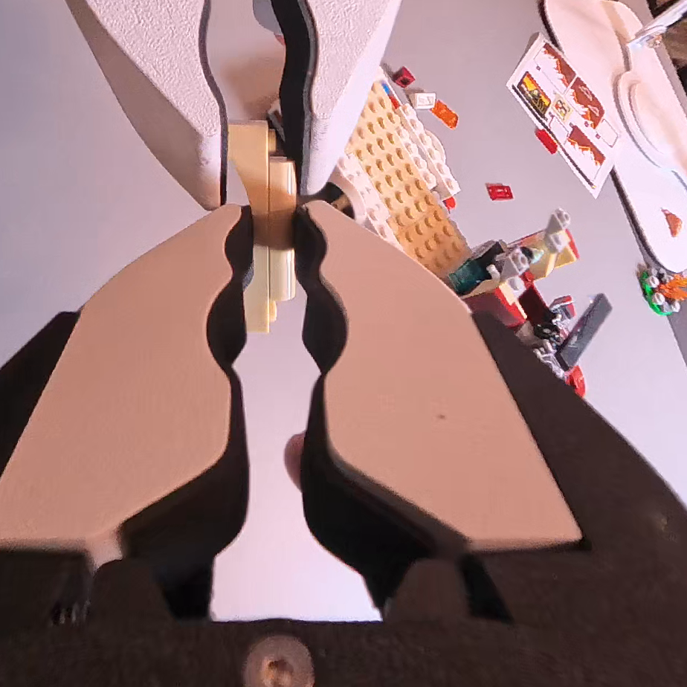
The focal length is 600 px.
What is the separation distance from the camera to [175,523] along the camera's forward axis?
70 mm

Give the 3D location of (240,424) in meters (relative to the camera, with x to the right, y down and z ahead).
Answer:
(-0.014, 0.010, 0.079)

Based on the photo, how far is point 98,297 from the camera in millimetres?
95

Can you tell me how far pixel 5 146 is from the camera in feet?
0.576

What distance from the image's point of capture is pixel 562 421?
0.272 ft

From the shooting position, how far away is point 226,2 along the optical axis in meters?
0.245

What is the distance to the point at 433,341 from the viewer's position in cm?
9.3

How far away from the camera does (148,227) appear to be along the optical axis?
0.666ft

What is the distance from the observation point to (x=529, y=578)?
6.7 centimetres

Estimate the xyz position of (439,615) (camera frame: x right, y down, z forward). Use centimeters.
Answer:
(0.8, 2.5, 6.3)

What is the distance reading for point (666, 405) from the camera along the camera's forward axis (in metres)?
0.400
